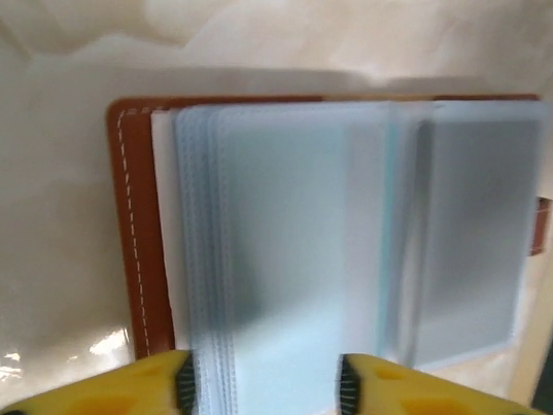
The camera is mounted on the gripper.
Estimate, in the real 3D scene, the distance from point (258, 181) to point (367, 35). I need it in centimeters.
roughly 6.0cm

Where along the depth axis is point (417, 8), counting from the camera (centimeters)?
roughly 13.1cm

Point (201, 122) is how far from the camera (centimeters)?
roughly 9.2cm

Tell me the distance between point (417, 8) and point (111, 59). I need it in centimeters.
roughly 9.5cm

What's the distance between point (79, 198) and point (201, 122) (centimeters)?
roughly 3.5cm

